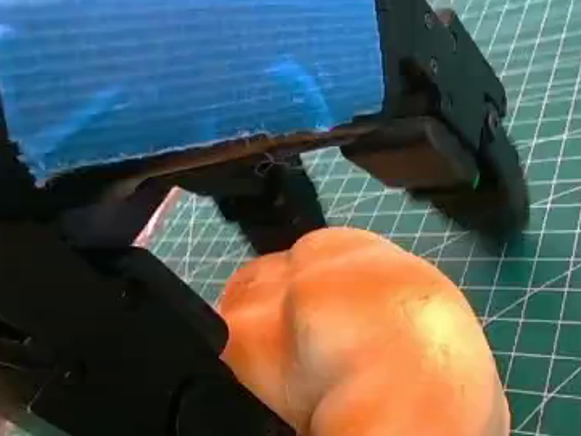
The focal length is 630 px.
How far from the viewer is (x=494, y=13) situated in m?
0.254

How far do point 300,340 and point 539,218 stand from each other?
0.089 m

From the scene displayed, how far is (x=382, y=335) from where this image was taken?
111 millimetres

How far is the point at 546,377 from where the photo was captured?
13.5 cm

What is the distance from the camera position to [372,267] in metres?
0.120

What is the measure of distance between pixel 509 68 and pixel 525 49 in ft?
0.038

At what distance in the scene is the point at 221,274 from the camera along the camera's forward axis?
0.227m

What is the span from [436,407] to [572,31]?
170mm

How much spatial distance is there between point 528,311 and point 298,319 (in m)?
0.067

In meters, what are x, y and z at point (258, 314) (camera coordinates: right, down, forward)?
(-0.006, 0.019, 0.123)

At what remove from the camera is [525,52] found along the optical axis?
0.225 m

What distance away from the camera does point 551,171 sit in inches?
6.98

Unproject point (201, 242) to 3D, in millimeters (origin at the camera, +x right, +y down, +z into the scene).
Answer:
(-33, 9, 248)

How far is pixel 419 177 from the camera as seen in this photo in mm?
139

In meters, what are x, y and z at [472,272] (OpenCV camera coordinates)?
(0.050, 0.015, 0.168)

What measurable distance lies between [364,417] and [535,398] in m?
0.050

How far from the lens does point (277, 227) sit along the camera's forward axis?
0.144 metres
